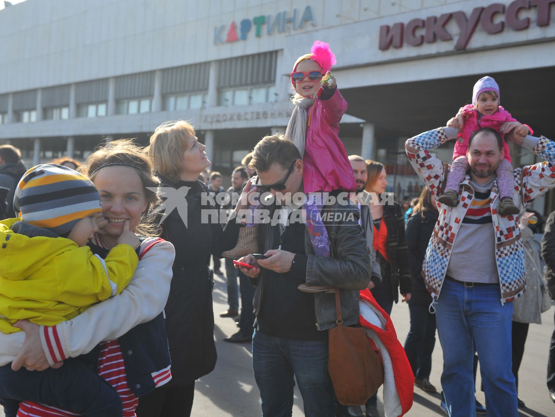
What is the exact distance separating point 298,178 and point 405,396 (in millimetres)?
1282

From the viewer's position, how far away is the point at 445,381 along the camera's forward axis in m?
3.20

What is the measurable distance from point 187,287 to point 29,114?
43969 millimetres

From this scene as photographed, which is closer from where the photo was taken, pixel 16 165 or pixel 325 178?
pixel 325 178

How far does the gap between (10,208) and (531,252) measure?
5487 millimetres

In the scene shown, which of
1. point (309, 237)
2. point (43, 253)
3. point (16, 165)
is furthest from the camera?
point (16, 165)

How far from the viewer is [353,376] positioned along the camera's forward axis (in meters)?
2.30

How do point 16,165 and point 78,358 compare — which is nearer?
point 78,358

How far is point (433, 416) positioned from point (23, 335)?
12.3 ft

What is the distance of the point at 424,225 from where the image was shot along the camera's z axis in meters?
4.80

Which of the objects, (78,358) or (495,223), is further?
(495,223)

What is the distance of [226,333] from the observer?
6.28 metres

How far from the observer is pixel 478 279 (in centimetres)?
308

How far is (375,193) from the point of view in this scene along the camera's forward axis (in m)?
4.69

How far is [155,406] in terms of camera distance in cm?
237

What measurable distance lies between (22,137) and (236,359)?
3964 centimetres

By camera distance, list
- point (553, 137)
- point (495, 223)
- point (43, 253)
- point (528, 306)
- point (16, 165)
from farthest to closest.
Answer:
point (553, 137)
point (16, 165)
point (528, 306)
point (495, 223)
point (43, 253)

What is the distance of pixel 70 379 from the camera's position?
59.7 inches

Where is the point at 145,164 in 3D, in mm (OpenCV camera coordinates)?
(-606, -201, 2049)

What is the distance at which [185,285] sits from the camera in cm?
261

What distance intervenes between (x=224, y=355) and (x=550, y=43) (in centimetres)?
1183

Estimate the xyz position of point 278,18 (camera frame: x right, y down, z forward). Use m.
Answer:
(0.07, -10.25, 24.21)

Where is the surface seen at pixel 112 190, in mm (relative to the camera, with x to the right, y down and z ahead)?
(-690, -77, 1863)
